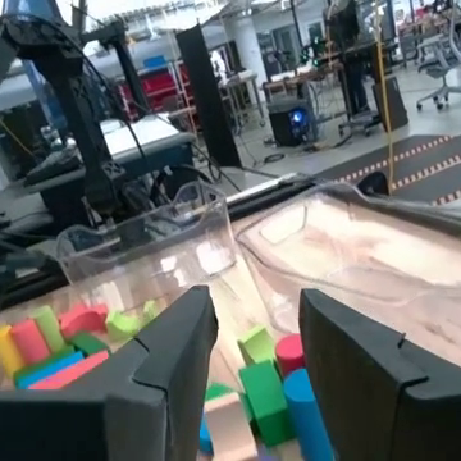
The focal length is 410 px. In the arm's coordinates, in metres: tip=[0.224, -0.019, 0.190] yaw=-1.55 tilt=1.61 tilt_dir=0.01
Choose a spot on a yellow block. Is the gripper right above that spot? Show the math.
Yellow block: at (0, 339)
Spot straight below the gripper: below the image
Offset right in the image ≈ -0.304 m
Offset up in the image ≈ 0.298 m
Image right, in the arm's axes = (cos(yaw), sin(yaw)) = (cos(-1.55), sin(-1.55)) = (0.021, -1.000)
Image up, in the arm's axes = (-sin(yaw), cos(yaw)) = (1.000, 0.021)
Move = offset right · image right + offset up · image up = -0.304 · (0.021, -1.000) + 0.298 · (1.000, 0.021) = (0.292, 0.310) m
Goal = tip + move = (0.224, -0.019) + (0.292, 0.310) = (0.516, 0.291) m
Length of the move = √(0.292² + 0.310²) = 0.426 m
Lined up (within 0.02 m)? 0.426 ≥ 0.02, so no
